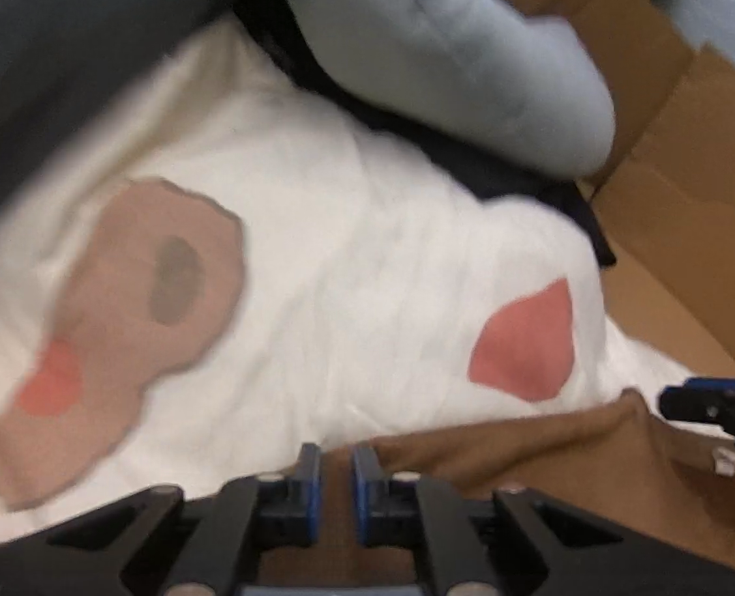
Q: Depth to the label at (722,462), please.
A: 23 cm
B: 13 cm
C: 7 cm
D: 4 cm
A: A
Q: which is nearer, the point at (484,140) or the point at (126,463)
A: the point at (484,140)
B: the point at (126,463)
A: B
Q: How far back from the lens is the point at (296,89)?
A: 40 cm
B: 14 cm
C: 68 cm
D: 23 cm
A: D
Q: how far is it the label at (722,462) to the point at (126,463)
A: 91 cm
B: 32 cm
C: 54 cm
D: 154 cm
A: B
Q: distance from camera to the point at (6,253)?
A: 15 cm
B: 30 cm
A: A
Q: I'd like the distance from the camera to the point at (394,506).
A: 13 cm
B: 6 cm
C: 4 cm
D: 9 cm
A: D
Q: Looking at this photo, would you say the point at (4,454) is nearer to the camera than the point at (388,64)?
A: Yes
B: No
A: A
